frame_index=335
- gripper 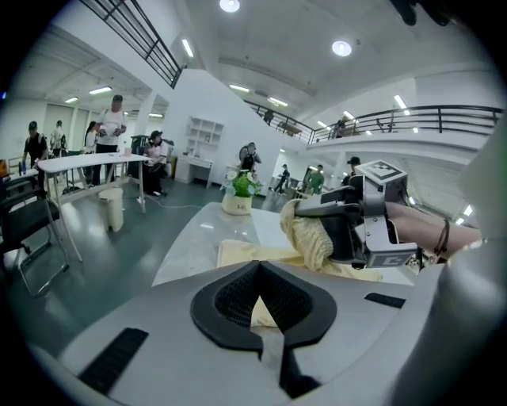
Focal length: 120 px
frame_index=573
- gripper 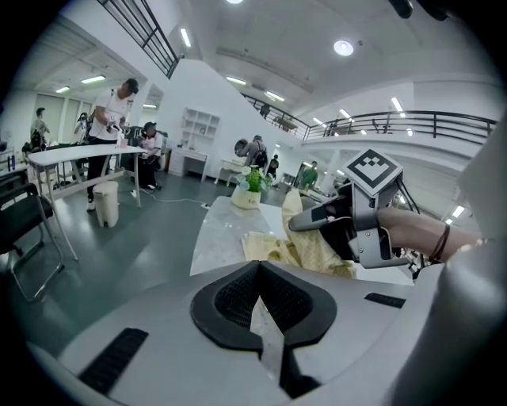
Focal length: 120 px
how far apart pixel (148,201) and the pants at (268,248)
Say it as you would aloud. One hundred ninety-nine centimetres.
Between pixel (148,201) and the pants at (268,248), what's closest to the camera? The pants at (268,248).
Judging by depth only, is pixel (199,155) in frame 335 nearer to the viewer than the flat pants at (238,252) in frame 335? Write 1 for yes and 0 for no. 0
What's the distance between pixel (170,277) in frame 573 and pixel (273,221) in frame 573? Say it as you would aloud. Ninety-three centimetres.
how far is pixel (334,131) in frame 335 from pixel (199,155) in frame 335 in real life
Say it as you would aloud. Five hundred one centimetres.
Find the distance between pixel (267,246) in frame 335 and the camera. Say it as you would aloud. Thirty-five centimetres.
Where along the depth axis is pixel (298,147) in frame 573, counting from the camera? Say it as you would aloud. Five hundred fifty centimetres.
